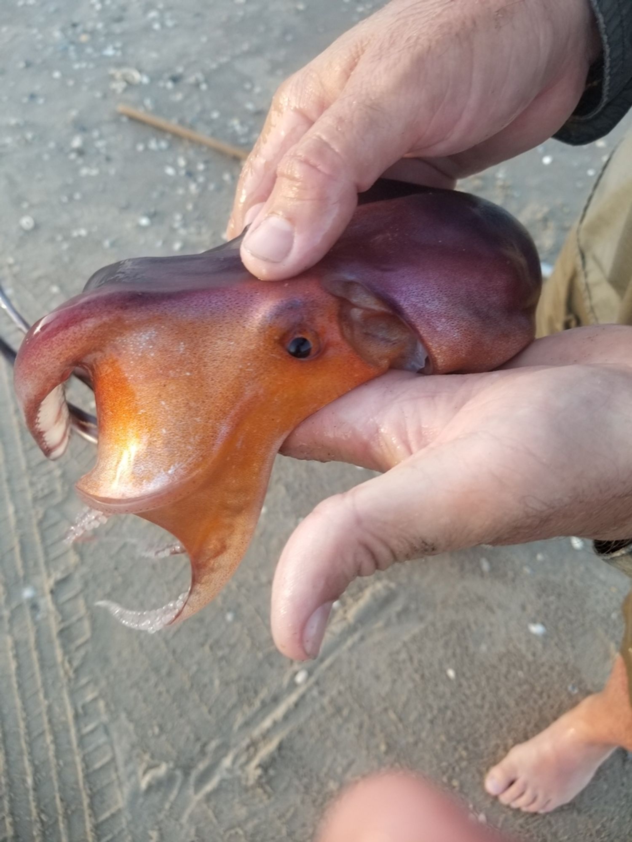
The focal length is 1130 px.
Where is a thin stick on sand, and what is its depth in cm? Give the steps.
Position in the image: (182, 132)
Edges: (116, 108), (246, 155)
Size in the image = sqrt((246 - 116)^2 + (155 - 108)^2) = 138 px
Physical size: about 19.0 cm
Depth = focal length * physical size / size in the image = 1130 * 19.0 / 138 = 155.6 cm
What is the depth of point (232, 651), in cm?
104.8
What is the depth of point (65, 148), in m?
1.543
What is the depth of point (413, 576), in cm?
109.4
